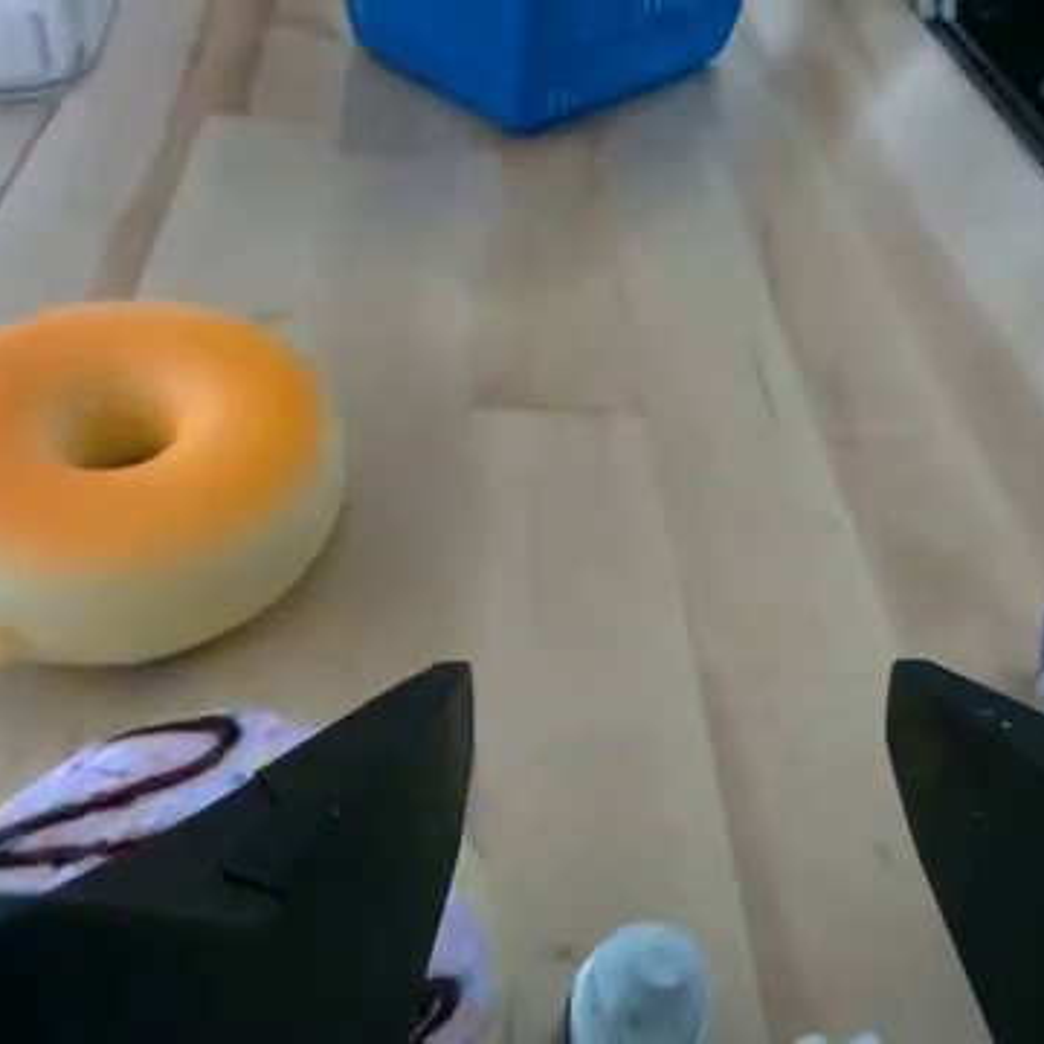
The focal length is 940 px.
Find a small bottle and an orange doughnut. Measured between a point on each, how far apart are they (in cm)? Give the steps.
Small bottle: pixel (642, 987), depth ~ 10.6 cm
Orange doughnut: pixel (108, 474), depth ~ 16.5 cm
Offset in the image plane ~ 11.1 cm
Depth offset = 16.5 - 10.6 = 5.9 cm
Total distance = sqrt(offset in the image plane**2 + depth offset**2) = sqrt(11.1**2 + 5.9**2) = 12.6 cm
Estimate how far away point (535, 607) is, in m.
0.195
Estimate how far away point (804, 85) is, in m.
0.396
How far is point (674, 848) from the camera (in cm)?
16.5
